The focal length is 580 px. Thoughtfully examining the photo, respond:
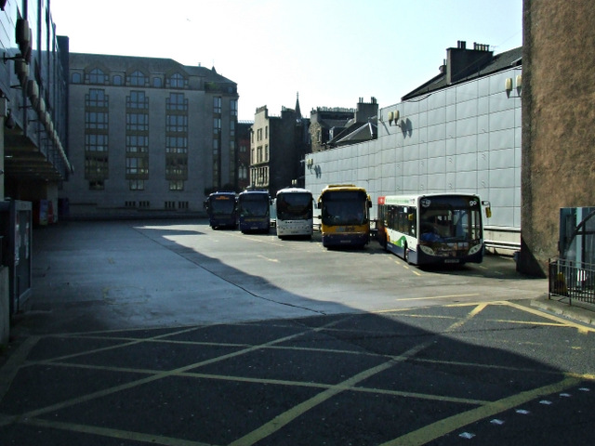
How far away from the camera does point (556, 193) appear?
1628 centimetres

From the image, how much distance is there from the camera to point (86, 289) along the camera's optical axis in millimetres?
15328

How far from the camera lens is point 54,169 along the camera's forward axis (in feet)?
123

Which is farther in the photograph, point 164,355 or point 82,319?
point 82,319

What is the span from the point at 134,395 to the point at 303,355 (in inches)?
99.6

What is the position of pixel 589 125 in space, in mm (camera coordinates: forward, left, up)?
(15094, -7632, 2536)

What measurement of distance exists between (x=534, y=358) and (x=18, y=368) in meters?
6.84

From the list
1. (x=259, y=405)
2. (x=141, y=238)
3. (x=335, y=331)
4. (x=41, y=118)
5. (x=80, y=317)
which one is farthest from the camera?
(x=141, y=238)

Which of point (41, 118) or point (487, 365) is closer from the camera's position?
point (487, 365)

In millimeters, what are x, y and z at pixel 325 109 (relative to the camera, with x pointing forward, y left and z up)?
(78312, -3840, 15423)

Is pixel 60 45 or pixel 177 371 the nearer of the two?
pixel 177 371

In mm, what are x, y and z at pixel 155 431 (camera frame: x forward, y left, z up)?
(5270, 1292, -1902)

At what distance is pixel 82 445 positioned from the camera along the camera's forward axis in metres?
4.98

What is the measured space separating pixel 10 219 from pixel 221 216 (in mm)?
37559

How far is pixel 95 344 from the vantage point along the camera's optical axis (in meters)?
9.02

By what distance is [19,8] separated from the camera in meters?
19.4

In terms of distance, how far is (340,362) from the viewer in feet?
24.9

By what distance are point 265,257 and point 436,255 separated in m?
7.47

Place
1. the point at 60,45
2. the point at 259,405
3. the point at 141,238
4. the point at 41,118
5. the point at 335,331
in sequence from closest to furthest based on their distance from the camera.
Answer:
1. the point at 259,405
2. the point at 335,331
3. the point at 41,118
4. the point at 141,238
5. the point at 60,45

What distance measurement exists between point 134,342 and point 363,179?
99.3ft

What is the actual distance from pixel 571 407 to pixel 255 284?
10.8 meters

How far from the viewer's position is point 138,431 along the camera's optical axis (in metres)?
5.28

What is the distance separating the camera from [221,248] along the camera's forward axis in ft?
91.7
